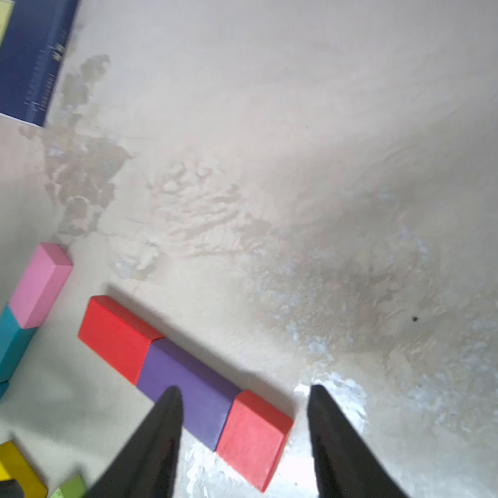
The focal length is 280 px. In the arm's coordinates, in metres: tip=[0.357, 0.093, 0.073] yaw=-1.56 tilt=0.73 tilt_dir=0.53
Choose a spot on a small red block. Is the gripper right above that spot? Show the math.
Small red block: at (256, 429)
Going straight down, the gripper lands at: (294, 365)
Offset right in the image ~ -0.016 m
Offset up in the image ~ -0.028 m
Image right, in the arm's axes = (cos(yaw), sin(yaw)) = (cos(-1.56), sin(-1.56)) = (0.011, -1.000)
Image up, in the arm's axes = (-sin(yaw), cos(yaw)) = (1.000, 0.011)
Move = offset right * image right + offset up * image up = -0.016 * (0.011, -1.000) + (-0.028) * (1.000, 0.011) = (-0.028, 0.016) m
Target = tip + move = (0.357, 0.093) + (-0.028, 0.016) = (0.329, 0.109) m
Distance to move = sqrt((-0.028)**2 + 0.016**2) = 0.032 m
Lined up (within 0.02 m)? 0.032 >= 0.02, so no
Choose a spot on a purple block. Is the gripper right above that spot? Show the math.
Purple block: at (171, 367)
Going straight down, the gripper lands at: (294, 365)
Offset right in the image ~ -0.070 m
Offset up in the image ~ -0.005 m
Image right, in the arm's axes = (cos(yaw), sin(yaw)) = (cos(-1.56), sin(-1.56)) = (0.011, -1.000)
Image up, in the arm's axes = (-sin(yaw), cos(yaw)) = (1.000, 0.011)
Move = offset right * image right + offset up * image up = -0.070 * (0.011, -1.000) + (-0.005) * (1.000, 0.011) = (-0.006, 0.070) m
Target = tip + move = (0.357, 0.093) + (-0.006, 0.070) = (0.351, 0.163) m
Distance to move = sqrt((-0.006)**2 + 0.070**2) = 0.070 m
Lined up (within 0.02 m)? 0.070 >= 0.02, so no
